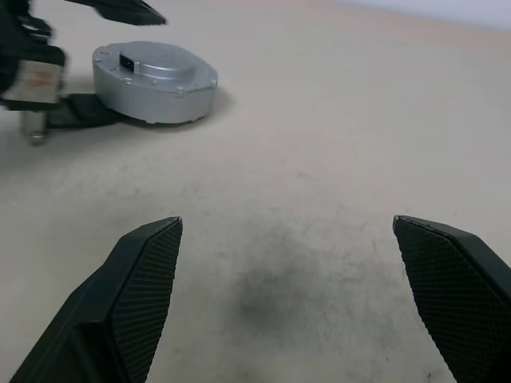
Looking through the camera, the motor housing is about 210mm away.
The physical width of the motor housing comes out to 85mm.
